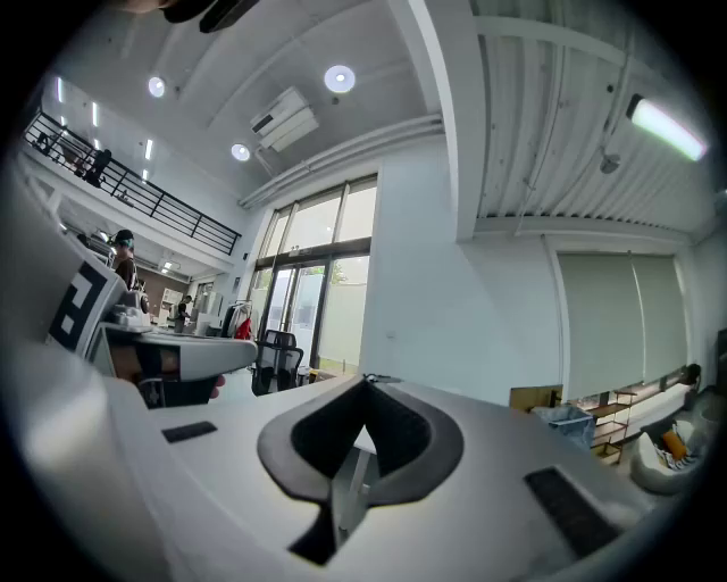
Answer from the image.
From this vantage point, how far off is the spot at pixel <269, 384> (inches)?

58.5 inches.

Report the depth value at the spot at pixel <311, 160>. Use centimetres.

334.5 centimetres.

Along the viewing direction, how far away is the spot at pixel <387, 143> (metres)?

2.914 metres.

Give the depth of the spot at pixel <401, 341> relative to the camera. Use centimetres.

184.3 centimetres.

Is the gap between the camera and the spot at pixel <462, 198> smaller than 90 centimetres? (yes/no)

No.

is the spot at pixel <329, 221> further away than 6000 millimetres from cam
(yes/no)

No.

